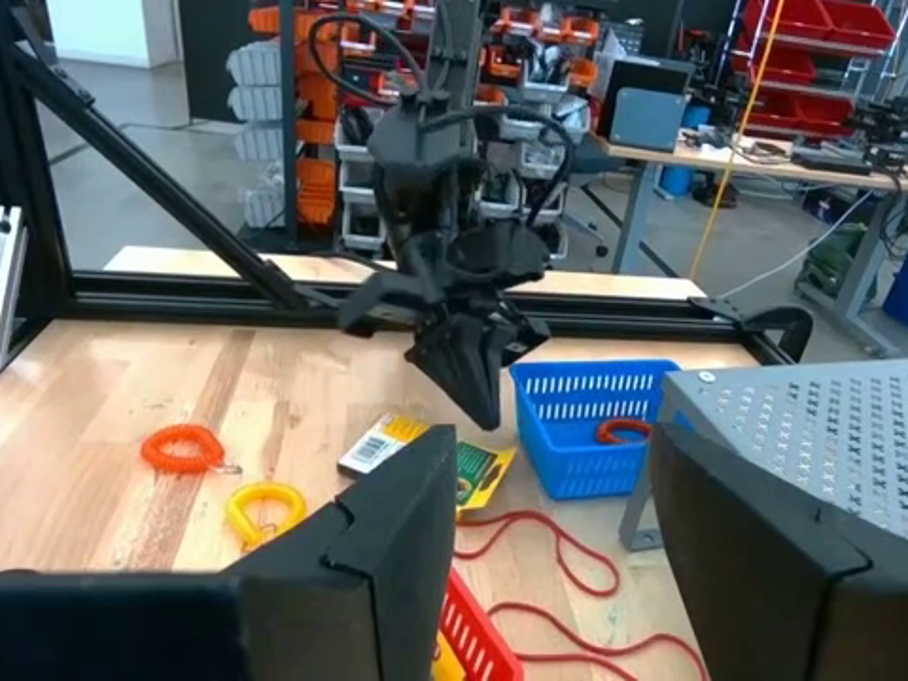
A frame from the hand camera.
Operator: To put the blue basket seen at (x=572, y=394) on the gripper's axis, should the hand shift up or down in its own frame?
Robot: Move down.
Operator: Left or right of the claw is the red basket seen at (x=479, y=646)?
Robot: Left, as far as I can tell.
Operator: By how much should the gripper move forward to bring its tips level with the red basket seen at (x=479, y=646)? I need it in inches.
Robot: Something like 4.7 in.
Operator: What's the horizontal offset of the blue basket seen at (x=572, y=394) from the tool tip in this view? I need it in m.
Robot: About 0.056 m right, I think.
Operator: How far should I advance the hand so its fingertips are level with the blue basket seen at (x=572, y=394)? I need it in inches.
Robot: 14.8 in or so.
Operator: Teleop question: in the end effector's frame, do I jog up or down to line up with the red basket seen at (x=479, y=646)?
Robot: You'd move down.
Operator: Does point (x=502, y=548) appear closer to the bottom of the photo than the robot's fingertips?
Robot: Yes.
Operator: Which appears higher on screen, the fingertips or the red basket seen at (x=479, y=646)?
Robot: The fingertips are higher in the 2D image.
